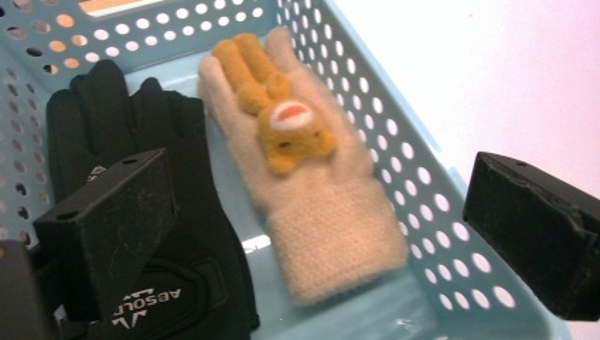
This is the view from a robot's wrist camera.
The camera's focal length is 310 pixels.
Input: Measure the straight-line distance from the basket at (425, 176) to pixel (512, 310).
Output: 2.6 inches
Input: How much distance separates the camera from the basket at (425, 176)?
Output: 5.9 inches
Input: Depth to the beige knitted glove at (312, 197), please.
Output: 6.6 inches
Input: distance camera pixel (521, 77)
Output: 10.8 inches
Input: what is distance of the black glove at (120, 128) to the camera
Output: 7.7 inches
